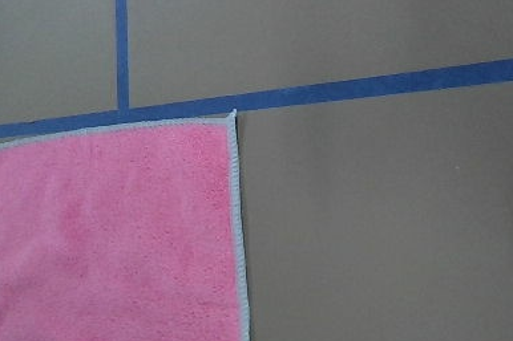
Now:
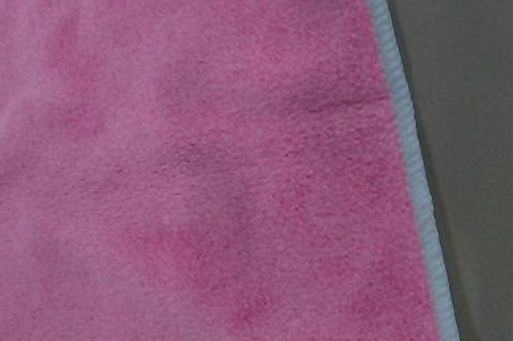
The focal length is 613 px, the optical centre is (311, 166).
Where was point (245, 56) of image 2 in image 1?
[169, 261]
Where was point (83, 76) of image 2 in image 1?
[79, 240]
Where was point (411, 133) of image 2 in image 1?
[245, 331]
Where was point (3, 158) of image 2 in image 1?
[24, 274]
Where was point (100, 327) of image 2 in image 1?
out of view
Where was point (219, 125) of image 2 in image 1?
[150, 296]
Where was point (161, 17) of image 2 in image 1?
[128, 222]
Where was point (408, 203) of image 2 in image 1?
out of view
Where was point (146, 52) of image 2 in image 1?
[117, 239]
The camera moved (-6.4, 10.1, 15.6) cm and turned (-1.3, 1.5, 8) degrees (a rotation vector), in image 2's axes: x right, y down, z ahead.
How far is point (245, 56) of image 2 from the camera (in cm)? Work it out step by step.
Match in image 1: (169, 261)
Lens distortion: small
Without the rotation = (169, 261) rotated by (1.3, -1.5, -8) degrees = (166, 267)
Parallax in y = 267 - 56 = 211 px
Pixels from centre = 267 - 166 = 101 px
Depth = (focal length · move down - pixels from centre · move ahead) / parallax = (613 · 10.1 - 101 · 15.6) / 211 = (6191.3 - 1575.6) / 211 = 4615.7 / 211 = 21.9 cm
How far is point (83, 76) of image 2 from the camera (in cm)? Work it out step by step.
Match in image 1: (79, 240)
Lens distortion: small
Without the rotation = (79, 240) rotated by (1.3, -1.5, -8) degrees = (73, 260)
Parallax in y = 260 - 76 = 184 px
Pixels from centre = 260 - 166 = 94 px
Depth = (focal length · move down - pixels from centre · move ahead) / parallax = (613 · 10.1 - 94 · 15.6) / 184 = (6191.3 - 1466.4) / 184 = 4724.9 / 184 = 25.7 cm
